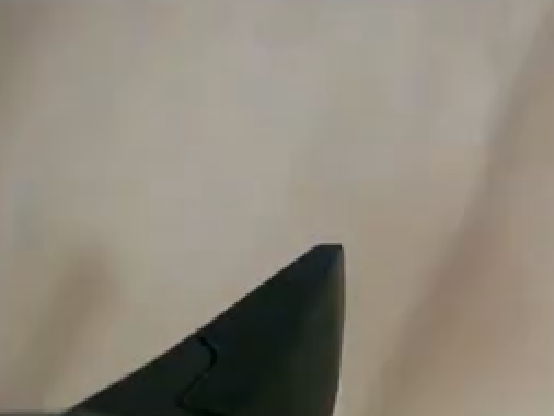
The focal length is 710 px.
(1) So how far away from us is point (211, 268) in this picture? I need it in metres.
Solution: 0.182
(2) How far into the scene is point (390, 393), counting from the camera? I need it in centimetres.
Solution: 17.3
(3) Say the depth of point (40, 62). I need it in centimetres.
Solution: 19.3
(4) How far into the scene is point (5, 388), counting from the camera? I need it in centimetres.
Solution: 18.9
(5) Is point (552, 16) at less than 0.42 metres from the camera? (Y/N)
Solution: Y
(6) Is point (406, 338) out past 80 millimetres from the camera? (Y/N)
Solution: Y
